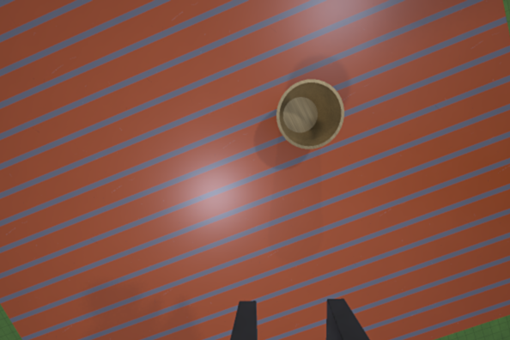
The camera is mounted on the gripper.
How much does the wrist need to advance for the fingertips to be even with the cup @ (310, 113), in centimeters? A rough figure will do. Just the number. 36
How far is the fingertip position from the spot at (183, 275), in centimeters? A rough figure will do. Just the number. 41
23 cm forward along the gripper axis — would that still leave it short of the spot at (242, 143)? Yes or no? yes
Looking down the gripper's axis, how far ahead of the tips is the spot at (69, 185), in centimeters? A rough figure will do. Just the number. 36
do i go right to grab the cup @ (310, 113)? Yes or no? yes
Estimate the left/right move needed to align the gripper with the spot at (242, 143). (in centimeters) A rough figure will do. left 3
